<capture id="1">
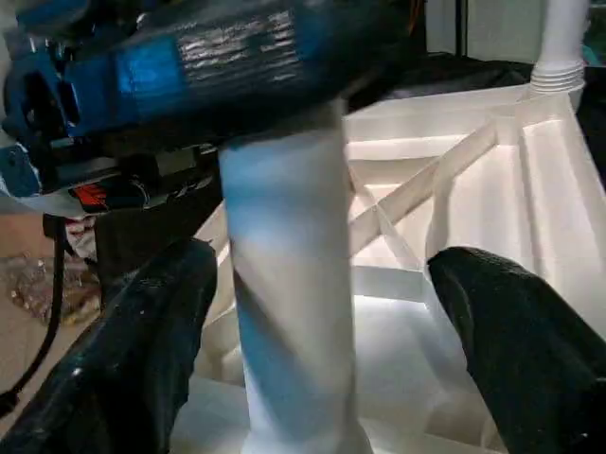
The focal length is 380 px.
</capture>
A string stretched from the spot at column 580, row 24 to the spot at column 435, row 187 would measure 225 millimeters.
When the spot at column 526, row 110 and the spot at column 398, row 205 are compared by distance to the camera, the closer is the spot at column 398, row 205.
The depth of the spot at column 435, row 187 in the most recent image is 398 millimeters.
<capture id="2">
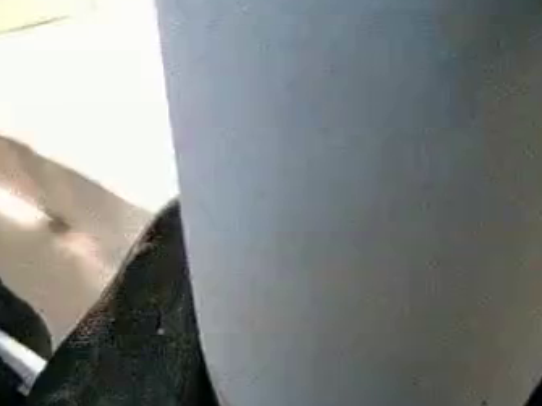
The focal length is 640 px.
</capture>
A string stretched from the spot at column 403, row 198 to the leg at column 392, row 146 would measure 5 millimeters.
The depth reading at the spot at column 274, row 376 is 65 millimeters.
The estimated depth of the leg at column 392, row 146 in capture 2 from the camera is 46 millimeters.
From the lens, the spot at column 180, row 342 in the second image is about 70 millimeters away.
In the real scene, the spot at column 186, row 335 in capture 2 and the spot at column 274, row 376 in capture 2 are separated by 12 millimeters, point to point.
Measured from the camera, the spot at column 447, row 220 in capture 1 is 356 millimeters away.
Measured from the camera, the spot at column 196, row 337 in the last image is 73 millimeters away.
